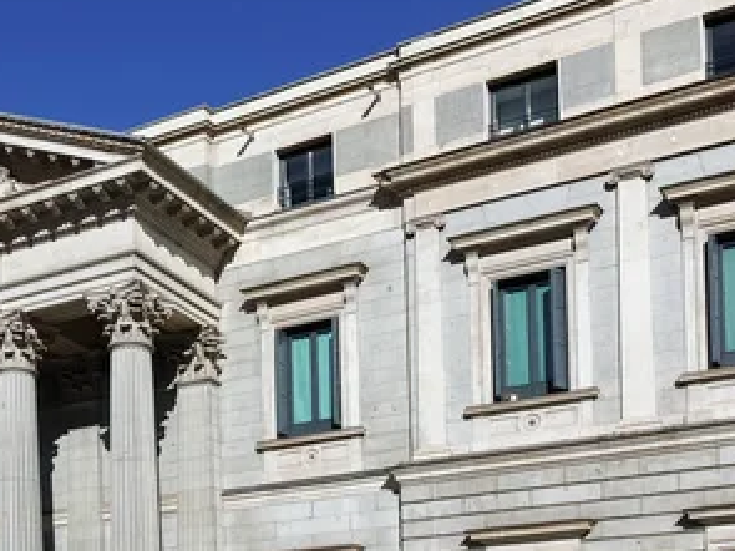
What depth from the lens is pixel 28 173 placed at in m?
37.1

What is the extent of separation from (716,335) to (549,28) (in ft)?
23.4

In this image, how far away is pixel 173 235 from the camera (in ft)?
119

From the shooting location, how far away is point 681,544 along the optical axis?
1208 inches

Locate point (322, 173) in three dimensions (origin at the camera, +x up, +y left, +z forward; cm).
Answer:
(217, 96, 3718)

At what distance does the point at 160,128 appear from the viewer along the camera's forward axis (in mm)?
38848

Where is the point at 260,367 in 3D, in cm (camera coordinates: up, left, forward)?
(-194, 225, 3664)

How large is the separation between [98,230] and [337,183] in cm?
508

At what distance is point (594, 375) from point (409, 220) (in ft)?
16.9

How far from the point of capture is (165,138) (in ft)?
127

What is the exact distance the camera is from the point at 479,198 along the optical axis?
34.2 metres

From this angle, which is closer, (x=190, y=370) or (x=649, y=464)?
(x=649, y=464)

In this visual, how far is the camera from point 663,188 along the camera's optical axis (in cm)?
3195

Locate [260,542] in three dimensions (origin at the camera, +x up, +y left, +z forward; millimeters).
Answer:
(-5543, 2219, 36066)

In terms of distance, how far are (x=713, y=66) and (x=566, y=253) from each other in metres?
4.28

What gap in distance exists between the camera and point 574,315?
1285 inches

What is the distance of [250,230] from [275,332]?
2347mm

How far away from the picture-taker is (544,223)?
109ft

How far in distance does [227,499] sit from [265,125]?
26.4 feet

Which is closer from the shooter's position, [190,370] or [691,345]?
[691,345]
